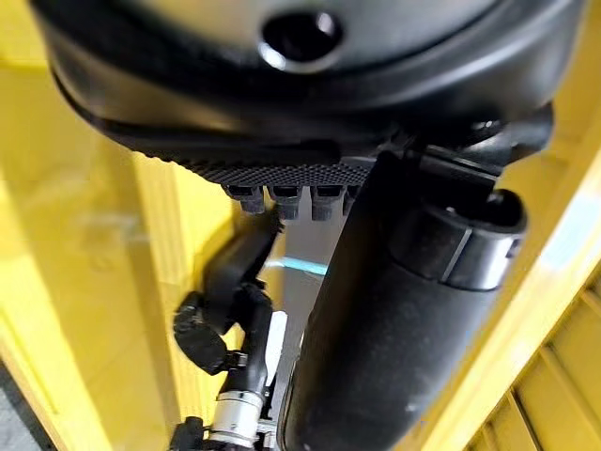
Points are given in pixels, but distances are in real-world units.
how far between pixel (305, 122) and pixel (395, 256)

Roughly 0.037 meters.

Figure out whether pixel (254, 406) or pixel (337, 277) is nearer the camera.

That's pixel (337, 277).

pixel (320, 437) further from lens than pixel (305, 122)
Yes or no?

yes

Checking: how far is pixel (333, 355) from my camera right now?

That's 0.083 meters.

